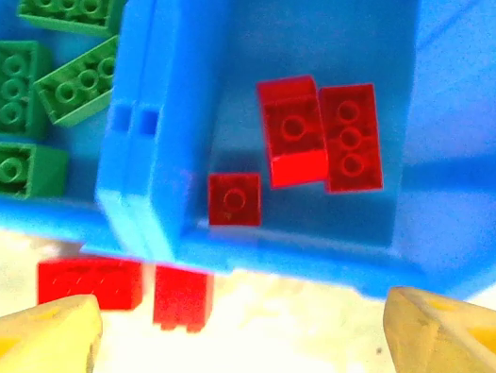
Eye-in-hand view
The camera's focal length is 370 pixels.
Which direction should the red lego brick at <292, 124> be nudged, right or left, to bring it sideways toward the long green brick at <56, 3> in the picture? Left.
Which way does the long green brick at <56, 3> slide in the picture if it's pulled toward the red lego brick at <292, 124>, right or left? Right.
